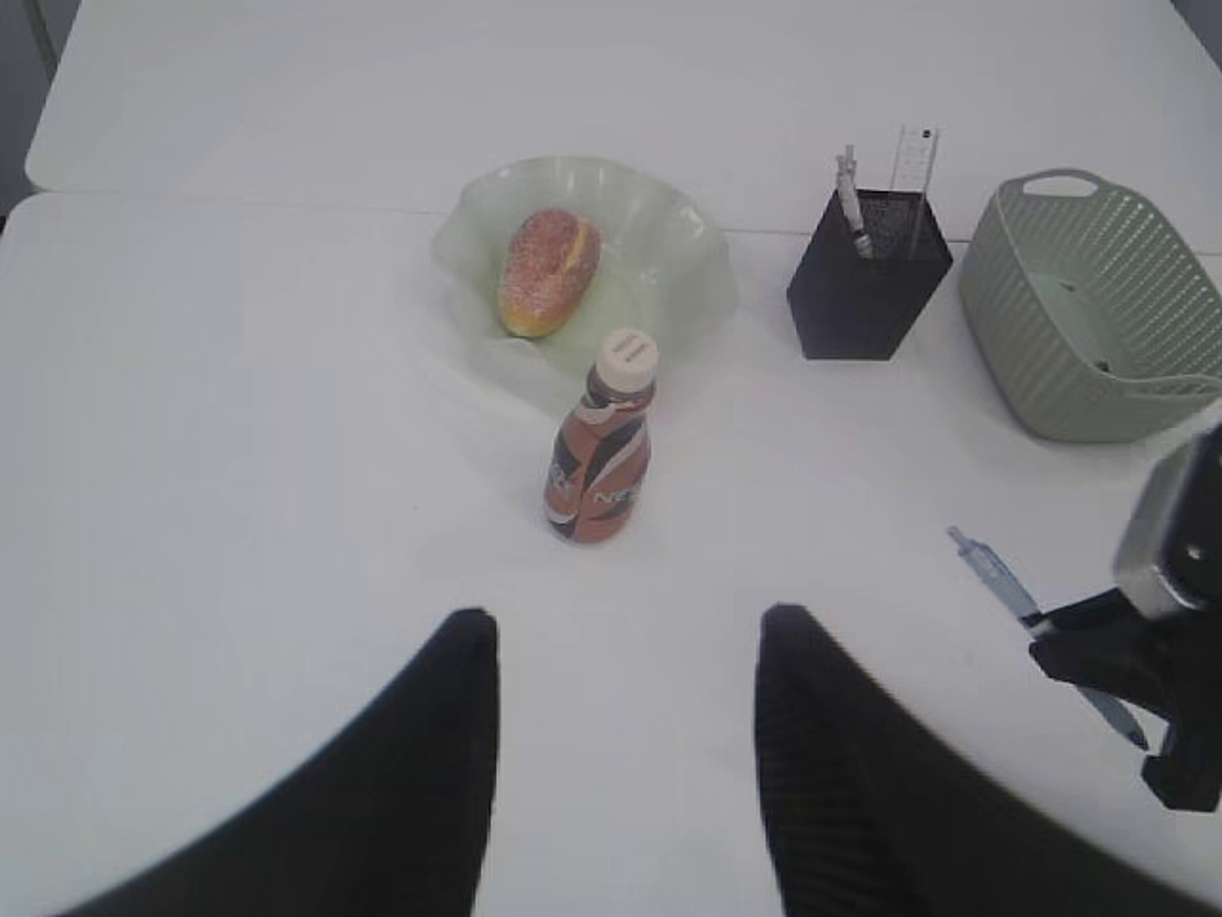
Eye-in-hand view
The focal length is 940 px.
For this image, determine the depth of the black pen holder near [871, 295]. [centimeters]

~66.5cm.

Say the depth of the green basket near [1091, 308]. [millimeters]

~804mm.

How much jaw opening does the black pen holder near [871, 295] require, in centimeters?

~9.5cm.

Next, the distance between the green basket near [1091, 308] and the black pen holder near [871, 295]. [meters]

~0.264m.

